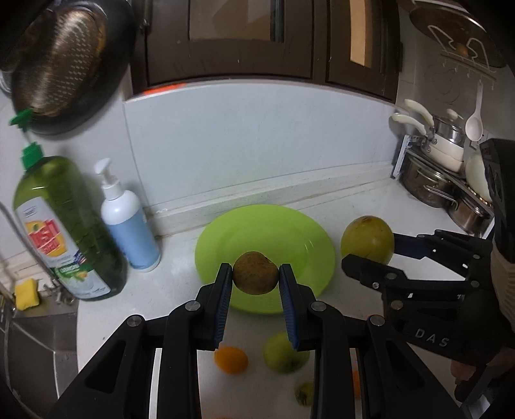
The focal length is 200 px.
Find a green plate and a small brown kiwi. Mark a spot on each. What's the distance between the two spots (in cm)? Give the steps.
Green plate: pixel (289, 235), depth ≈ 34.9 cm
Small brown kiwi: pixel (255, 272), depth ≈ 11.1 cm
Offset in the image plane ≈ 6.2 cm
Depth offset = 34.9 − 11.1 = 23.8 cm
Straight-line distance = √(offset in the image plane² + depth offset²) = √(6.2² + 23.8²) = 24.6 cm
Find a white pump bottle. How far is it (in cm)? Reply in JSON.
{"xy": [128, 219], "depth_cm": 21.8}
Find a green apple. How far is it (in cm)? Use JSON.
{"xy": [285, 353], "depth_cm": 16.3}
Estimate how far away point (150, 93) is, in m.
0.219
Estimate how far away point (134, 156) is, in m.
0.256
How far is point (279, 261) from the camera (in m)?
0.305
